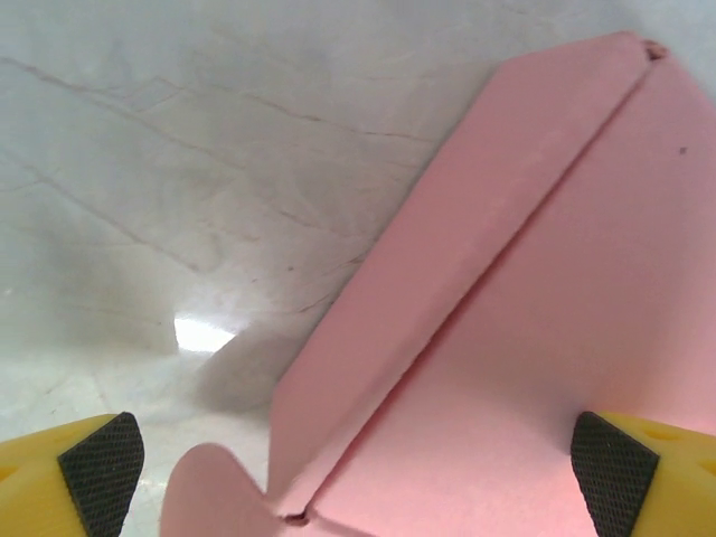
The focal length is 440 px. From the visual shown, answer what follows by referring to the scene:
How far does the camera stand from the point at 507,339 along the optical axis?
8.2cm

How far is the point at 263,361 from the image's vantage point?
0.386 ft

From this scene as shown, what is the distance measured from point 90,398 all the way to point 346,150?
9.1 cm

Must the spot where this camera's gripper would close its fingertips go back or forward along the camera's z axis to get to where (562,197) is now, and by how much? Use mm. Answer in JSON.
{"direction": "back", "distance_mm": 18}

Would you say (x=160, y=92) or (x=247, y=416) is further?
(x=247, y=416)

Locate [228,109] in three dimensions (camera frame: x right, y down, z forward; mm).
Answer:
(-26, -35, 94)

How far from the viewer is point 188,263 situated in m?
0.104

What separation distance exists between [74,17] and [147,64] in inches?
0.56

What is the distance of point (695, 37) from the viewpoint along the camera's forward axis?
0.108m

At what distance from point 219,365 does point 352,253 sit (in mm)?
46

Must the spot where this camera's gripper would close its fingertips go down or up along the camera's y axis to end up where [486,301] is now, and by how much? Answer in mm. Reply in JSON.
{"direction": "up", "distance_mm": 30}

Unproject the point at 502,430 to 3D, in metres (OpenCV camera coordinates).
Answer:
(0.031, 0.033, 0.090)

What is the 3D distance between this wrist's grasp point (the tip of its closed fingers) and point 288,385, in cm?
2.7

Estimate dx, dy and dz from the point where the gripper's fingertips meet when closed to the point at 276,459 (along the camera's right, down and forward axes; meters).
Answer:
(-0.017, 0.005, 0.001)

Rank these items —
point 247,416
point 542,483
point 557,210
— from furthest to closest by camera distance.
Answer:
point 247,416, point 542,483, point 557,210

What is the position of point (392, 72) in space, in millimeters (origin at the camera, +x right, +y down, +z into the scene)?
(9, -44, 98)

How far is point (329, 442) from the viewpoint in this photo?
0.081 m

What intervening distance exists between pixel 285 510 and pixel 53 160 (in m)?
0.085

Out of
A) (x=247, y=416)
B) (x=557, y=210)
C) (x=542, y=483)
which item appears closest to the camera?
(x=557, y=210)

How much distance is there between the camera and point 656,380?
9.5 centimetres

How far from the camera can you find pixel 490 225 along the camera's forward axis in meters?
0.074

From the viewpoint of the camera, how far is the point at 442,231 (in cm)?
8.5

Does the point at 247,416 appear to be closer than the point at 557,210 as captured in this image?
No

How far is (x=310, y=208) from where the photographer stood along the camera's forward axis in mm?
105

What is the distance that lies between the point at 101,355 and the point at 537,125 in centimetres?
11.0
